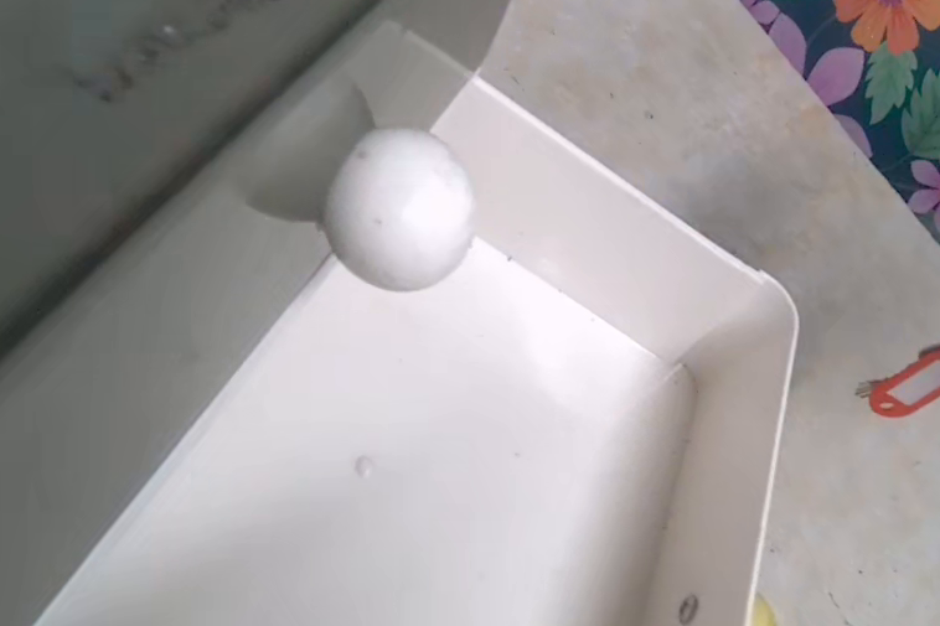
Q1. Verify: width of the white knob > 6cm?
A1. No.

Q2. How far is the white knob from me, looking through this camera, in centimeters? Digits only.
A2. 14.4

